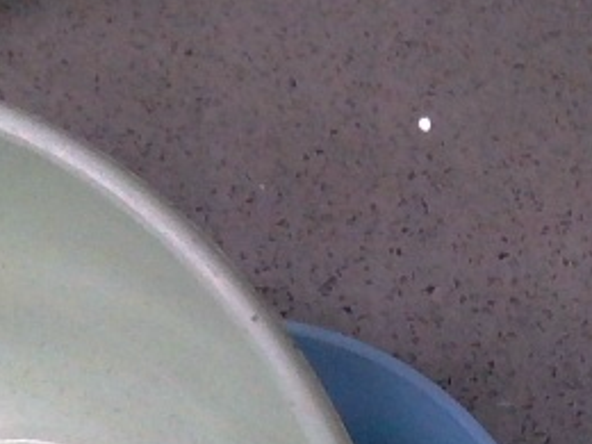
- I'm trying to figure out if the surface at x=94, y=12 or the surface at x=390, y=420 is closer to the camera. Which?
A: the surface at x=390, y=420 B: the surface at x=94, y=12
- A
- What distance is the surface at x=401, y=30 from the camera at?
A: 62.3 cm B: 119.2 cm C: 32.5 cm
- C
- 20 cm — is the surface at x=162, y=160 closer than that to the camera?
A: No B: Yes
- A
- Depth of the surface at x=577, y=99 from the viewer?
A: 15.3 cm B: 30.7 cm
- B
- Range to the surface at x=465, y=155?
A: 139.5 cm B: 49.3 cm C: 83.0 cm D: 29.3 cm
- D
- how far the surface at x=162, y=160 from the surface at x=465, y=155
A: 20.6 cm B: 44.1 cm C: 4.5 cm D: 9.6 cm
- D
